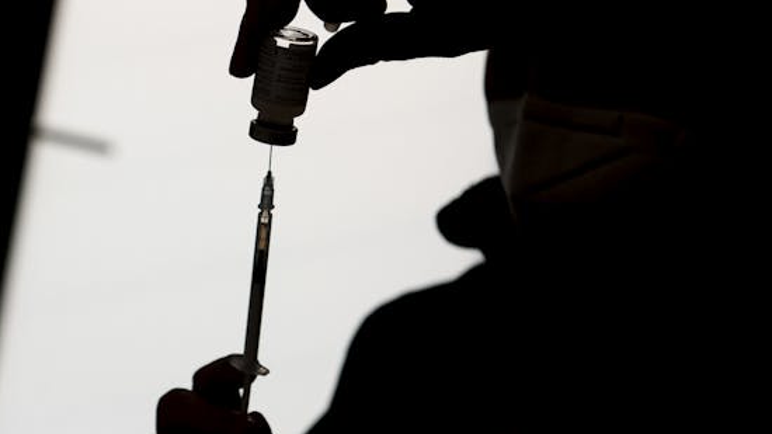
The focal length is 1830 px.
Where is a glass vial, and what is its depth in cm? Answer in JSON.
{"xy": [281, 84], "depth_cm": 56.2}
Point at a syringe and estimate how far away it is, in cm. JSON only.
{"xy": [257, 288], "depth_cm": 59.4}
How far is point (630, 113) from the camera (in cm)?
48.9
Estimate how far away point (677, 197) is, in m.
0.488
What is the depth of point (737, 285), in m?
0.484
